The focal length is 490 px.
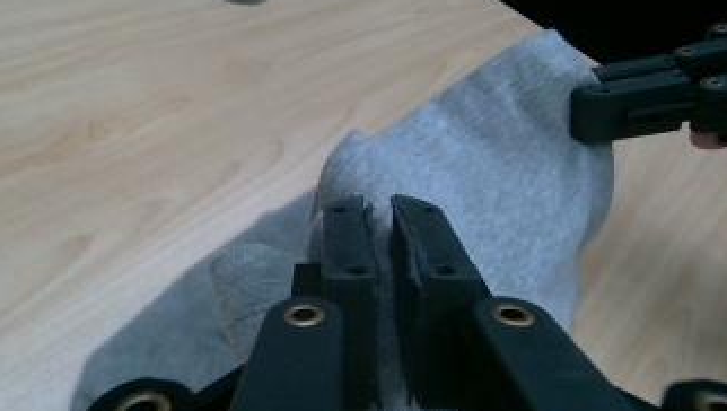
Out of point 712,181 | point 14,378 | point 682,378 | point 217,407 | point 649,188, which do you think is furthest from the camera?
point 712,181

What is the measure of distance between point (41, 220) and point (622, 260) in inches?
12.47

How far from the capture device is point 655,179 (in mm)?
378

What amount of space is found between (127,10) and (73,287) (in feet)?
0.714

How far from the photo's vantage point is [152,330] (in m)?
0.193

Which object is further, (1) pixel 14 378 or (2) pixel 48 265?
(2) pixel 48 265

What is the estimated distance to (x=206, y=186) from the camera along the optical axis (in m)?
0.249

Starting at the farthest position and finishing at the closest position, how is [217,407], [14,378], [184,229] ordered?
[184,229] → [14,378] → [217,407]

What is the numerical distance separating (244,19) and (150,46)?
0.079 metres

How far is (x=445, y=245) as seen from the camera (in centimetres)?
9.0

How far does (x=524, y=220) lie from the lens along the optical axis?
19.0 cm

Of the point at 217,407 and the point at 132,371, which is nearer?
the point at 217,407

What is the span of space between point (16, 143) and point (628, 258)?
1.143ft

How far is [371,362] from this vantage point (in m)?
0.080

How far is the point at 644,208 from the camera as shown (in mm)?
350

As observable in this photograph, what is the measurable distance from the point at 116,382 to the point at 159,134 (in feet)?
0.450

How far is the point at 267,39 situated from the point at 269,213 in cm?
16.0

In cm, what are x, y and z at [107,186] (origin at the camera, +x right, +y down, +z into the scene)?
(-12.5, -0.9, 23.0)

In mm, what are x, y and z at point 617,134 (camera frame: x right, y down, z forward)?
(103, -29, 206)

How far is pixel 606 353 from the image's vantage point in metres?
0.257

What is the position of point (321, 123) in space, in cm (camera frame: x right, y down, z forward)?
(-2.7, -5.2, 30.7)

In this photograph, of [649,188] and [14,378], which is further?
[649,188]

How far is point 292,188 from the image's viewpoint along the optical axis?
265 millimetres
